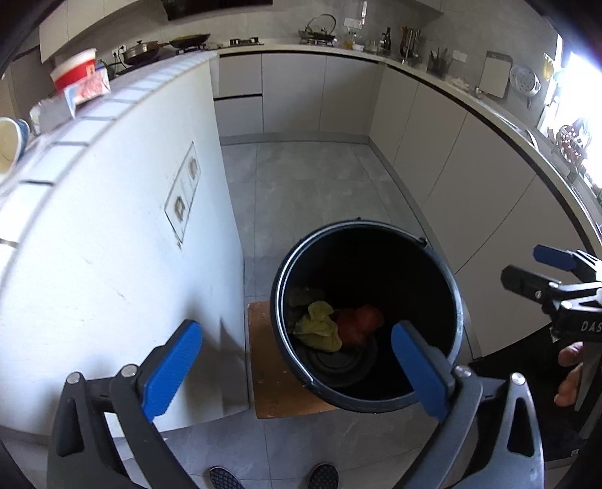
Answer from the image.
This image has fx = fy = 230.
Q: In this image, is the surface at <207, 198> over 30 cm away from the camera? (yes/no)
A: Yes
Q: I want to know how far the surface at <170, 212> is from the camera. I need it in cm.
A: 27.8 cm
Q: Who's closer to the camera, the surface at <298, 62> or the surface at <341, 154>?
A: The surface at <298, 62>
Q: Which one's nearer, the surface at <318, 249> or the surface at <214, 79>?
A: The surface at <318, 249>
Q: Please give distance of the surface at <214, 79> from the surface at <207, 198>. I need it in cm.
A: 32.3 cm
